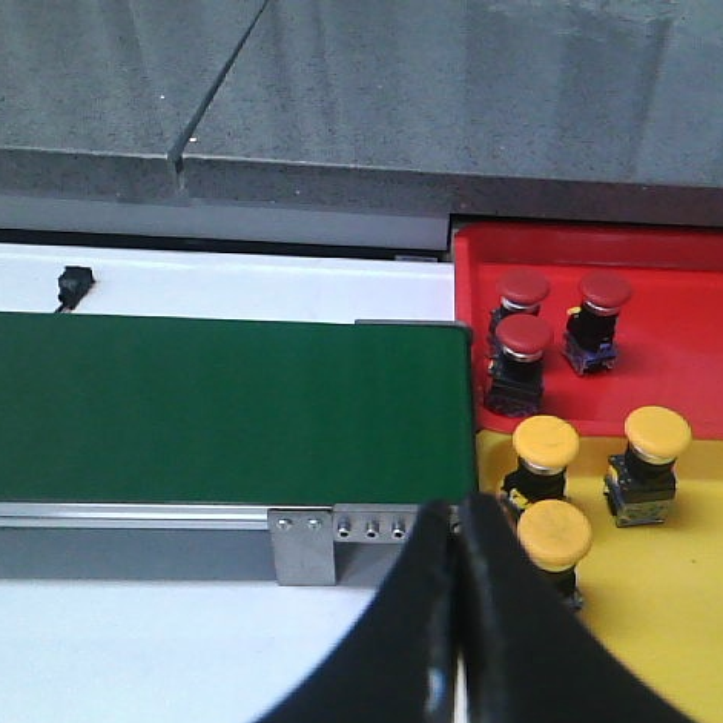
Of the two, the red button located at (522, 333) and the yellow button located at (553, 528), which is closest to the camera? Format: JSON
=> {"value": "yellow button"}
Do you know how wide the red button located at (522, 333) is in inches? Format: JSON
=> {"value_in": 1.4}
